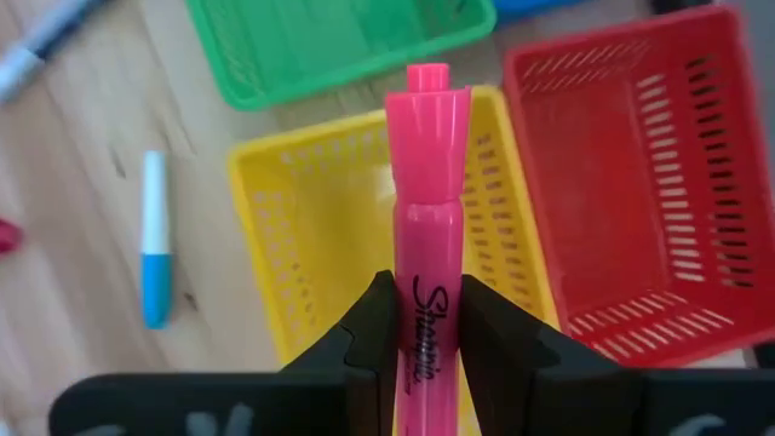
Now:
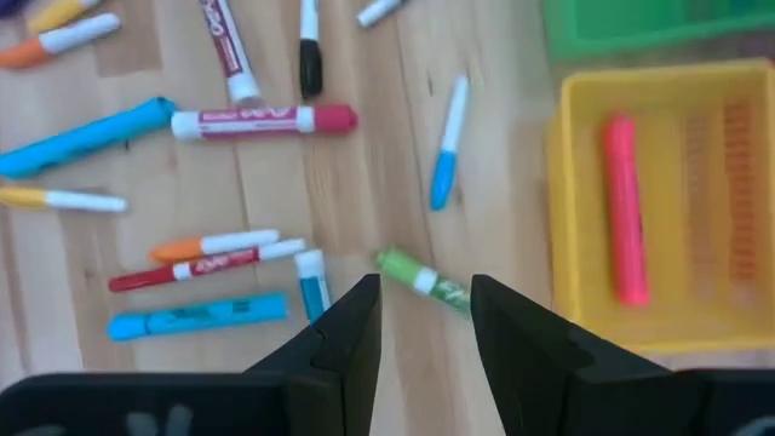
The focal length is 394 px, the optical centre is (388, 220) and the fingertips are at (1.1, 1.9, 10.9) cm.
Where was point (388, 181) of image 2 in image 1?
[87, 301]
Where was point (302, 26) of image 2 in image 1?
out of view
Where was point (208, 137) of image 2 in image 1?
out of view
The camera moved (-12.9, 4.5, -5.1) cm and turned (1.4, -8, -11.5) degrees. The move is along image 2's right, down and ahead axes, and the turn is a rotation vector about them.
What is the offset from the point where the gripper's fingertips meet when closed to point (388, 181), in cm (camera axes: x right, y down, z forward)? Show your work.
In image 1: (87, 301)
Lens distortion: small
With the camera's turn undone = (87, 301) rotated by (-1.4, 8, 11.5) degrees = (155, 252)
Parallax in x = 155 − 388 = -233 px
Pixels from centre = 155 − 388 = -233 px
Depth = (focal length × move right − pixels from centre × move ahead) / parallax = (394 × (-12.9) − (-233) × (-5.1)) / (-233) = (-5082.6 − 1188.3) / (-233) = -6270.9 / (-233) = 26.9 cm
Right of the camera = (x − centre x) × depth / focal length = (388 − 388) × 26.9 / 394 = 0.0 cm
Down from the camera = (y − centre y) × depth / focal length = (181 − 220) × 26.9 / 394 = -2.7 cm
From the fingertips = (right, down, depth) − fingertips = (0.0, -2.7, 26.9) − (1.1, 1.9, 10.9) = (-1.1, -4.6, 16.0) cm
Would closing now pinch that exact spot? no
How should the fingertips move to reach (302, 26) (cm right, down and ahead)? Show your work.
In image 1: out of view, so can't triangulate
Estimated depth ≈ 25.9 cm
Right of the camera ≈ -5.7 cm
Down from the camera ≈ -12.9 cm
From the fingertips = (right, down, depth) − fingertips = (-5.7, -12.9, 25.9) − (1.1, 1.9, 10.9) = (-6.8, -14.8, 15.0) cm
Would closing now pinch that exact spot? no
